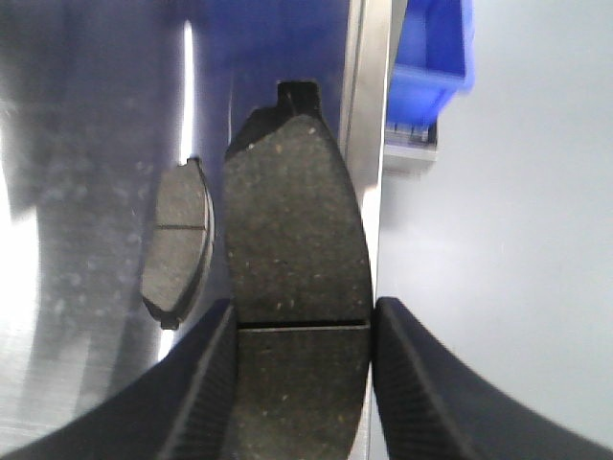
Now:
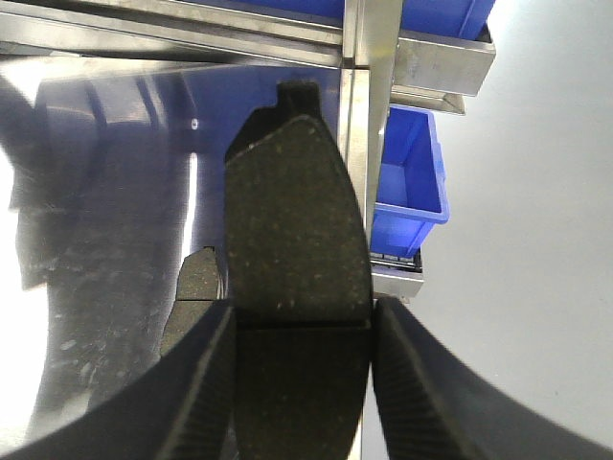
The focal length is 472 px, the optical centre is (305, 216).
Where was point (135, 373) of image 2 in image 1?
[116, 309]
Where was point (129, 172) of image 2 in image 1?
[92, 54]
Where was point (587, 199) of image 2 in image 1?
out of view
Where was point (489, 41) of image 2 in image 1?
out of view
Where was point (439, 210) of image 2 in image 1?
[462, 75]
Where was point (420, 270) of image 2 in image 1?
[434, 144]
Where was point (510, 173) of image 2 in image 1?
[544, 25]
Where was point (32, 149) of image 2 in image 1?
out of view
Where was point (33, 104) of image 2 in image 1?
out of view
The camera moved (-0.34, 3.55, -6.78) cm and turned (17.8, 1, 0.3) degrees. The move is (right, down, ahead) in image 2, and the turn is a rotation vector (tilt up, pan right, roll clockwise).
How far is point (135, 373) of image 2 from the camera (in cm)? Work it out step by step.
Same point in image 1: (116, 309)
Lens distortion: small
Corrected for the turn = (116, 309) rotated by (-17.8, -1, -0.3) degrees = (83, 480)
Parallax in y = 480 - 373 = 107 px
Pixels from centre = 480 - 216 = 264 px
Depth = (focal length * move down - pixels from centre * move ahead) / parallax = (472 * 3.55 - 264 * (-6.78)) / 107 = (1675.6 - (-1789.92)) / 107 = 3465.52 / 107 = 32.4 cm
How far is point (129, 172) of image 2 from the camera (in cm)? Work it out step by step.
Same point in image 1: (92, 54)
Lens distortion: small
Corrected for the turn = (92, 54) rotated by (-17.8, -1, -0.3) degrees = (93, 207)
Parallax in x = 93 - 129 = -36 px
Pixels from centre = 93 - 305 = -212 px
Depth = (focal length * move right - pixels from centre * move ahead) / parallax = (472 * (-0.34) - (-212) * (-6.78)) / (-36) = (-160.48 - 1437.36) / (-36) = -1597.84 / (-36) = 44.4 cm
